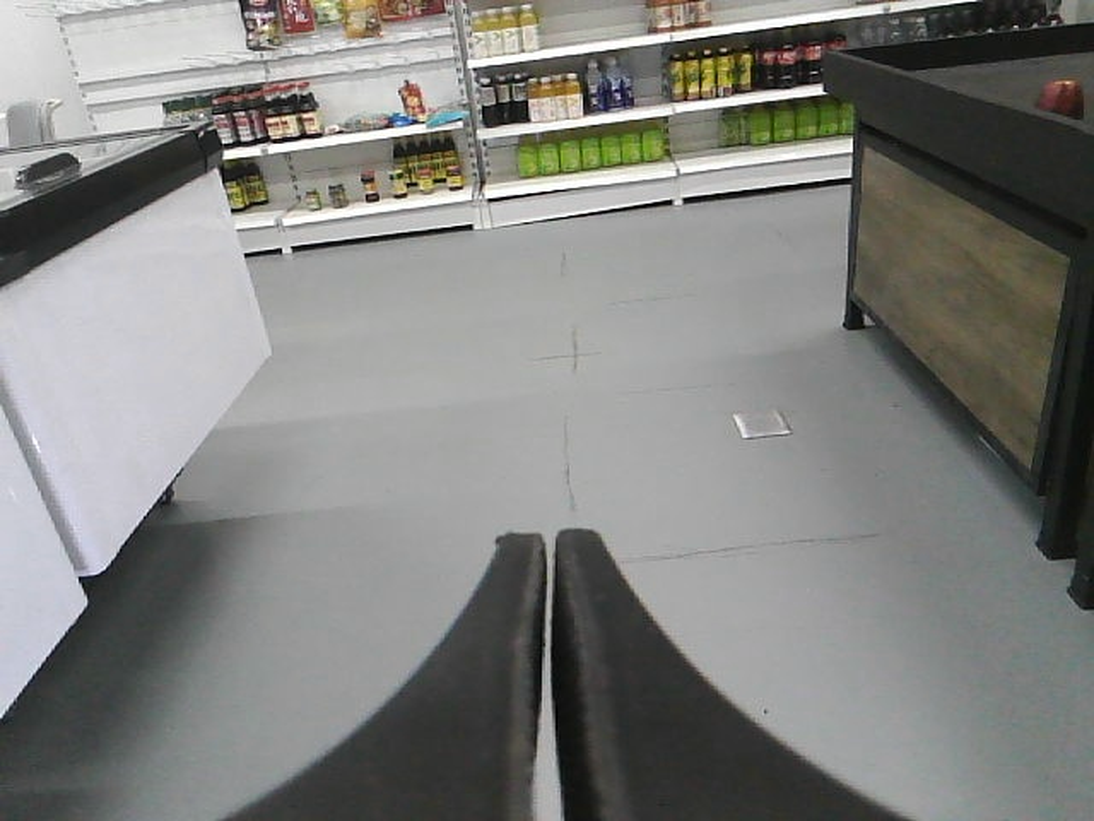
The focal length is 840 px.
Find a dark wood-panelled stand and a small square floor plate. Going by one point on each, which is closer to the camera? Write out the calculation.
Dark wood-panelled stand: at (970, 265), depth: about 164.8 cm
Small square floor plate: at (764, 423), depth: about 202.3 cm
Comparison: 164.8 < 202.3
Closer to the camera: dark wood-panelled stand
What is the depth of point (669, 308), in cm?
275.4
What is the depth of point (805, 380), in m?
2.19
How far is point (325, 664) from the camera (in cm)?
147.4
